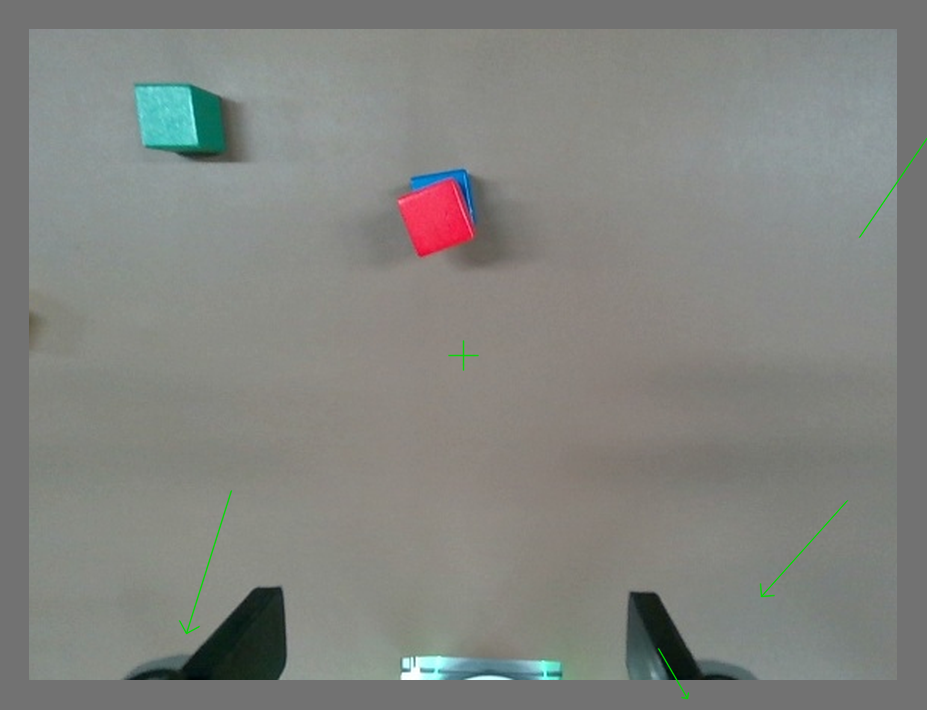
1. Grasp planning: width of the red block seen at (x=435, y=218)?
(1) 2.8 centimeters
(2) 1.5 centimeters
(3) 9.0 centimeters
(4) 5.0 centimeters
(4)
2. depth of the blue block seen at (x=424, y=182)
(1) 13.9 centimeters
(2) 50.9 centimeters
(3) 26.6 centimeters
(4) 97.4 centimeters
(2)
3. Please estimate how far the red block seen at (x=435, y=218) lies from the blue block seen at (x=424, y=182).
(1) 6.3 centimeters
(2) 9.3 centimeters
(1)
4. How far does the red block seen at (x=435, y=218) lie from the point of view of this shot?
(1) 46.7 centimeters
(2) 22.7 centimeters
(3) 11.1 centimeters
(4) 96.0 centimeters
(1)
